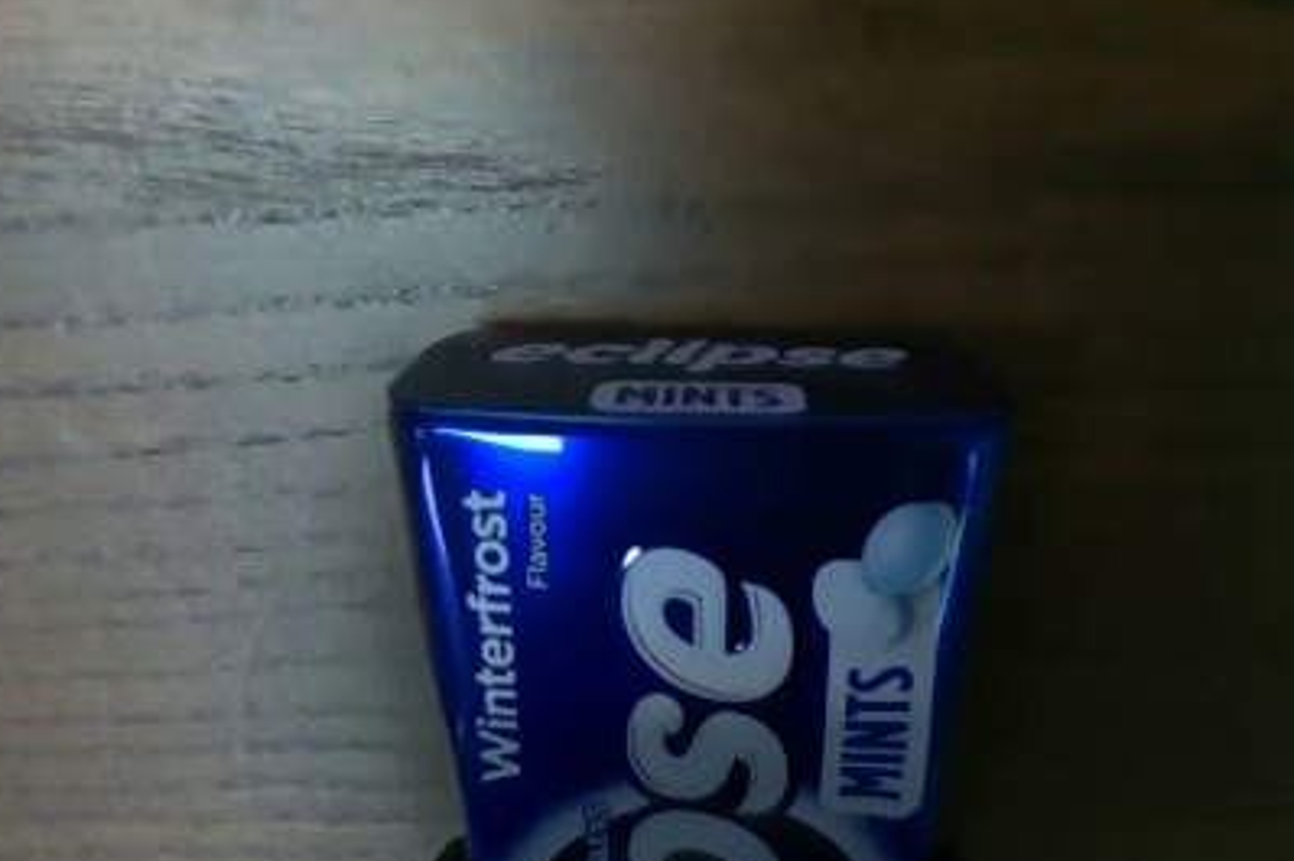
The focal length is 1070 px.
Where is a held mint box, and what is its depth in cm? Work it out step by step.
Pixel: (703, 732)
Opposite edges: (447, 709), (950, 709)
Span in pixels = 950 - 447 = 503 px
Physical span: about 3.2 cm
Depth = focal length * physical span / span in pixels = 1070 * 3.2 / 503 = 6.8 cm
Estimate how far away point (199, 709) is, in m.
0.097
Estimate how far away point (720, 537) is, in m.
0.064
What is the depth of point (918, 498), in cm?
6.3
